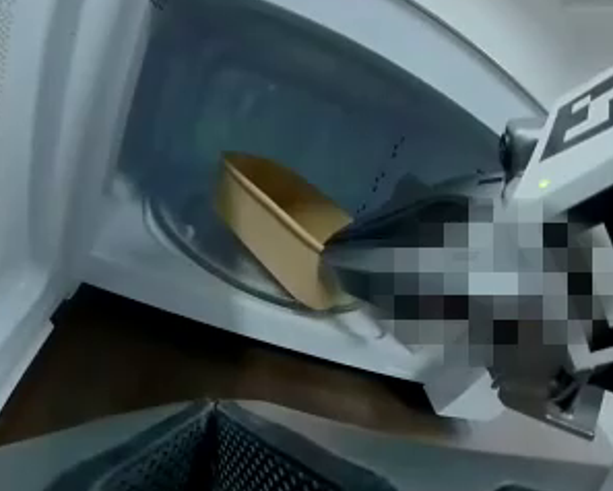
Give the 3D distance separating the point at (149, 357) and the point at (73, 118). Answer in cm.
16.6 cm.
Find any container and give the pixel.
(281, 227)
Give me the range from the camera to the point at (384, 417). Answer in cm.
27.1 cm.
